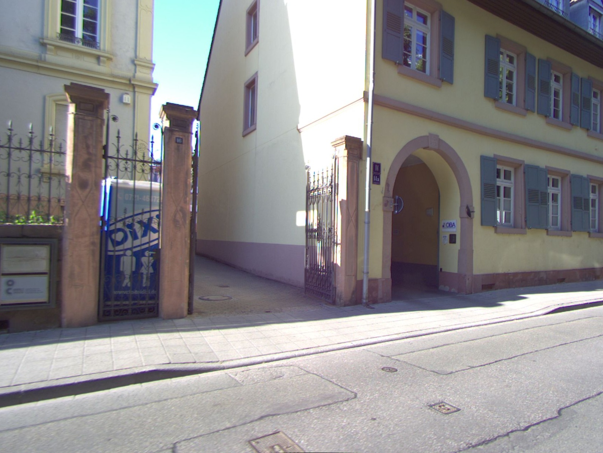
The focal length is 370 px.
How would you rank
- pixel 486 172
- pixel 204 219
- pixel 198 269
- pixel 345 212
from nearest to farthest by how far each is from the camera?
1. pixel 345 212
2. pixel 486 172
3. pixel 198 269
4. pixel 204 219

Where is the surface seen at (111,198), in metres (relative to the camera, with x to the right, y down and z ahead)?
(-3.20, -0.45, 6.42)

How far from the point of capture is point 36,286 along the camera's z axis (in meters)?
5.42

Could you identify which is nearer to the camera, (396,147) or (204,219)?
(396,147)

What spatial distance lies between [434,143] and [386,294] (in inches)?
152

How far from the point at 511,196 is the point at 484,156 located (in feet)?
6.42

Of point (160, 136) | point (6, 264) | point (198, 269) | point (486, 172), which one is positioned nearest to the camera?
point (6, 264)

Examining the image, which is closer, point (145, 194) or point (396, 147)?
point (145, 194)

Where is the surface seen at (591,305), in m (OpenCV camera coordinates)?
(6.64, 1.75, 8.22)

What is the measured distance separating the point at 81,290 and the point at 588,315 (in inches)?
359

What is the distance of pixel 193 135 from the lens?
6.61 meters

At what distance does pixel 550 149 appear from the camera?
12038 mm

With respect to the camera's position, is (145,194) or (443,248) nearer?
(145,194)

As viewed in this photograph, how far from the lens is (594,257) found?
13.3 m

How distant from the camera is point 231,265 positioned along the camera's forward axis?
47.9 feet

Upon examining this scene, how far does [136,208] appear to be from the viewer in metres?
6.55

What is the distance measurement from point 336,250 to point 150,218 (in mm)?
3710

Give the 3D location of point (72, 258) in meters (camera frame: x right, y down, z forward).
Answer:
(-3.36, 0.46, 5.60)

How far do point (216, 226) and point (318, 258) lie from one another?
380 inches

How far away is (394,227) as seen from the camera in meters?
13.4

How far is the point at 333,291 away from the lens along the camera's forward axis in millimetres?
8032

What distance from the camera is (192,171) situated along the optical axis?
6.65 metres

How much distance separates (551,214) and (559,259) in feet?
5.11
